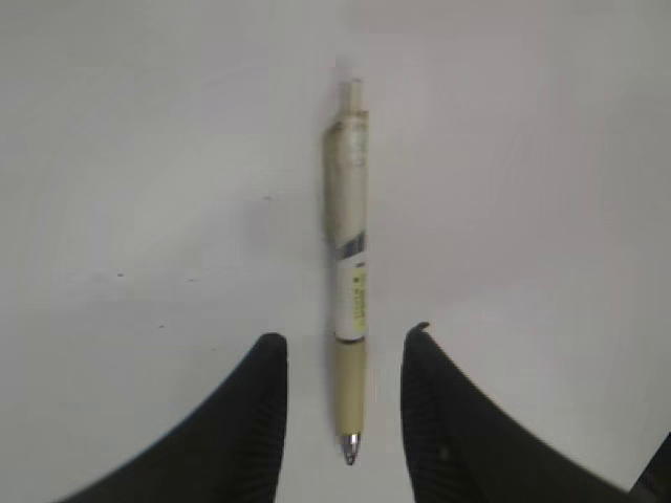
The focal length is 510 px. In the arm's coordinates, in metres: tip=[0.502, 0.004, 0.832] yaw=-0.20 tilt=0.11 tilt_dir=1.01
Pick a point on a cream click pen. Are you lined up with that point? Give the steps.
Cream click pen: pixel (351, 282)
Spot straight below the gripper: (335, 274)
Offset right in the picture ≈ 0.006 m
Offset up in the picture ≈ -0.004 m
Picture right, in the arm's axes = (cos(yaw), sin(yaw)) = (cos(-0.20), sin(-0.20)) = (0.980, -0.199)
Picture up, in the arm's axes = (-sin(yaw), cos(yaw)) = (0.199, 0.980)
Move = offset right * picture right + offset up * picture up = 0.006 * (0.980, -0.199) + (-0.004) * (0.199, 0.980) = (0.005, -0.005) m
New position = tip + move = (0.502, 0.004) + (0.005, -0.005) = (0.507, -0.001) m
Length of the move = sqrt(0.005^2 + (-0.005)^2) = 0.007 m
Lined up (within 0.02 m)? 0.007 < 0.02, so yes
